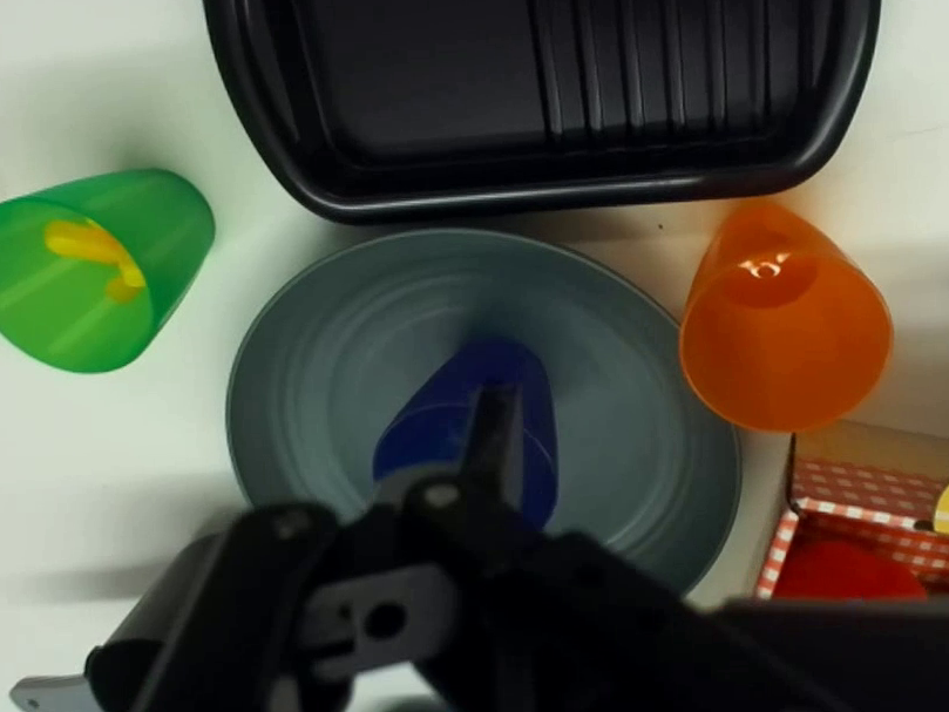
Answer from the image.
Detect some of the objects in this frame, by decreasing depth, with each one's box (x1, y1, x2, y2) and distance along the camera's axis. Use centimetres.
gray plate: [226, 229, 740, 592]; 44.7 cm
red toy: [773, 540, 928, 599]; 40.9 cm
orange plastic cup: [680, 201, 893, 432]; 38.3 cm

